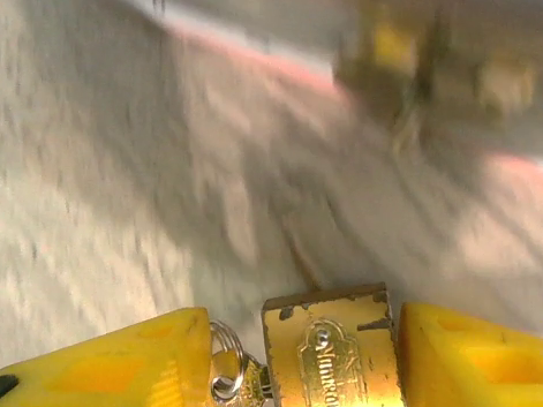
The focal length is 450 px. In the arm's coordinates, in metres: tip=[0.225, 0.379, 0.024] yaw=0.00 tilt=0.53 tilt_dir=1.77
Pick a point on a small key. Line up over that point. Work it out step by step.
Small key: at (233, 387)
Going straight down, the gripper lands at: (306, 327)
Error right in the image ≈ -0.018 m
Error up in the image ≈ -0.015 m
Image right, in the arm's axes = (cos(yaw), sin(yaw)) = (cos(0.00), sin(0.00)) = (1.000, 0.000)
Image up, in the arm's axes = (-sin(yaw), cos(yaw)) = (0.000, 1.000)
Move = error right × image right + error up × image up = -0.018 × (1.000, 0.000) + (-0.015) × (0.000, 1.000) = (-0.018, -0.015) m
New position = tip + move = (0.225, 0.379) + (-0.018, -0.015) = (0.207, 0.364) m
Distance to move = √((-0.018)² + (-0.015)²) = 0.023 m
Lined up before moving (within 0.02 m)? 0.023 ≥ 0.02, so no
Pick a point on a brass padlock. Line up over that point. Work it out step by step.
Brass padlock: at (334, 370)
Going straight down, the gripper lands at: (306, 327)
Error right in the image ≈ 0.006 m
Error up in the image ≈ -0.006 m
Image right, in the arm's axes = (cos(yaw), sin(yaw)) = (cos(0.00), sin(0.00)) = (1.000, 0.000)
Image up, in the arm's axes = (-sin(yaw), cos(yaw)) = (0.000, 1.000)
Move = error right × image right + error up × image up = 0.006 × (1.000, 0.000) + (-0.006) × (0.000, 1.000) = (0.006, -0.006) m
New position = tip + move = (0.225, 0.379) + (0.006, -0.006) = (0.231, 0.373) m
Distance to move = √(0.006² + (-0.006)²) = 0.008 m
Lined up before moving (within 0.02 m)? 0.008 < 0.02, so yes
